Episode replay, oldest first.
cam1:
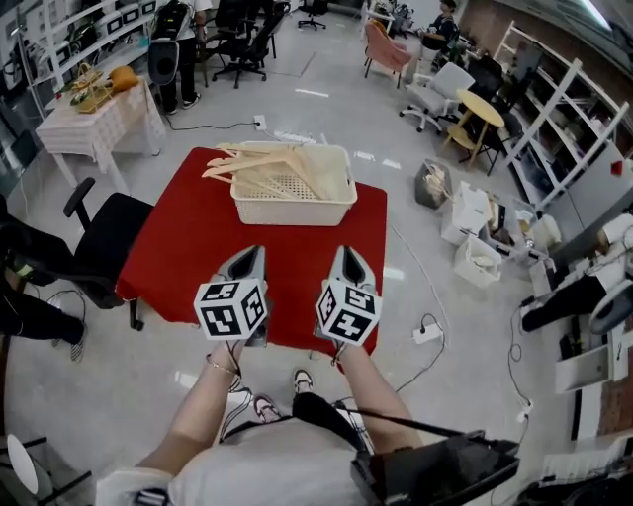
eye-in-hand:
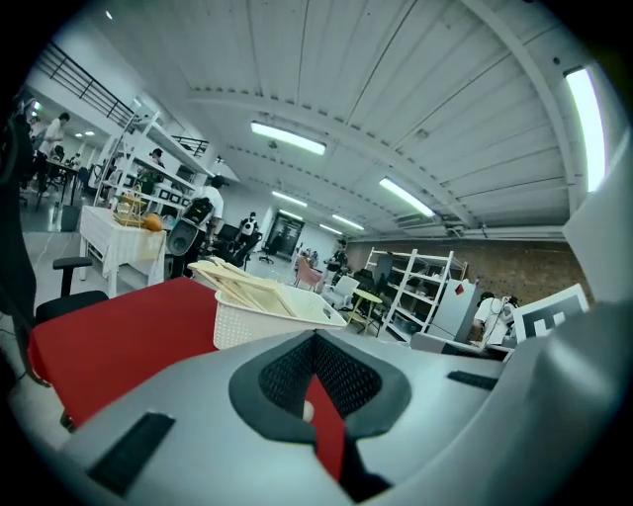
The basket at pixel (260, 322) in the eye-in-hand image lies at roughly 0.32 metres from the camera.
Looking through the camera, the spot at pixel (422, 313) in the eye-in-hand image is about 2.57 metres away.
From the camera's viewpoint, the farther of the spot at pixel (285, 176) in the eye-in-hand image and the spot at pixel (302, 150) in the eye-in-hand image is the spot at pixel (285, 176) in the eye-in-hand image.
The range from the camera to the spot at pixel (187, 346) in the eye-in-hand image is 0.26 metres.
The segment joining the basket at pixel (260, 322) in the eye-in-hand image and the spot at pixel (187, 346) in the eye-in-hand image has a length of 0.20 metres.
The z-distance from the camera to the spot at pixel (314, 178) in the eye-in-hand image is 3.61 metres.
